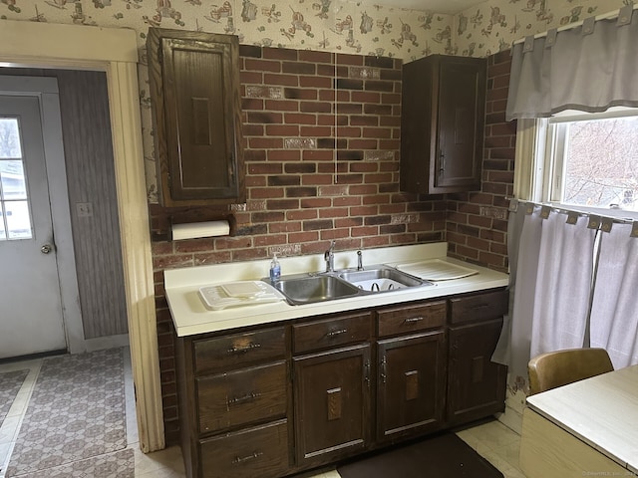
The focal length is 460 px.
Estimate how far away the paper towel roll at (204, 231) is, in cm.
226.6
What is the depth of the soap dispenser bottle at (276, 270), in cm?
246.5
